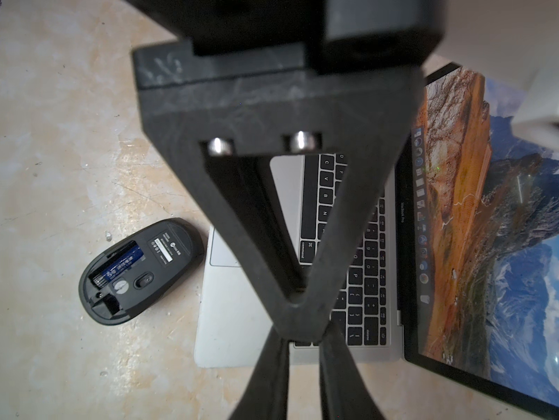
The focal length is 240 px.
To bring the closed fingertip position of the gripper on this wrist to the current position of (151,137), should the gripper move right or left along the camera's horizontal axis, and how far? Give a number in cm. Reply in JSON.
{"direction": "left", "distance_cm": 4.2}

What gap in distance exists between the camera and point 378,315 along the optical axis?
0.803 ft

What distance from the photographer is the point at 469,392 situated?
25.0cm

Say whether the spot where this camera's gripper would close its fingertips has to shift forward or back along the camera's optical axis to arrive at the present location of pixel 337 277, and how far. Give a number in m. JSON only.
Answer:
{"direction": "back", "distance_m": 0.024}

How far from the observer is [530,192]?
16.6 centimetres

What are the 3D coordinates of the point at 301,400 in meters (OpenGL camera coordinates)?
(0.023, -0.175, -0.232)

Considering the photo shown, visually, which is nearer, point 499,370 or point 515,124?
point 515,124

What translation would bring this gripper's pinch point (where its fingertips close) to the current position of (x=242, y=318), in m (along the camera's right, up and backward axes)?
(-0.044, -0.047, -0.136)

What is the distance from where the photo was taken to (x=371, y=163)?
2.04 inches

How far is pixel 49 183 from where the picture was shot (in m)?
0.240

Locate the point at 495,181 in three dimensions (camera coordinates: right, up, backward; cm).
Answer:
(19.1, 2.3, -18.8)

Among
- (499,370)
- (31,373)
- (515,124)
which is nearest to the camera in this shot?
(515,124)

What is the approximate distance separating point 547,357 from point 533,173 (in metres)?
0.127

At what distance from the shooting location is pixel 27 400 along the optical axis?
0.699ft

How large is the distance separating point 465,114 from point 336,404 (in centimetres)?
26.7

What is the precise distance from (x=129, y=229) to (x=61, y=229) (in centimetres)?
5.5

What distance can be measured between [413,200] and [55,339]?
364mm

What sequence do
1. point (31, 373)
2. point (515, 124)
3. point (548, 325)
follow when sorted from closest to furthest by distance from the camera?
point (515, 124) → point (548, 325) → point (31, 373)

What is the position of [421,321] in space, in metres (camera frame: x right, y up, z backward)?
(0.147, -0.107, -0.229)

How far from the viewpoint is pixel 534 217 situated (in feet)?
0.536

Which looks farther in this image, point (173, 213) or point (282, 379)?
point (173, 213)

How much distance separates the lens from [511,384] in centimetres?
16.4

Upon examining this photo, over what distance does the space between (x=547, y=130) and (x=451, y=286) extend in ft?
0.631

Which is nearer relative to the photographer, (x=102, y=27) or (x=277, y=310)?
(x=277, y=310)

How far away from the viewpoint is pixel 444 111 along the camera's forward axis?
0.233 meters

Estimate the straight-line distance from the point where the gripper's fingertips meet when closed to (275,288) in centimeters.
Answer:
3.2

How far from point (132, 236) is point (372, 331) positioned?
0.814ft
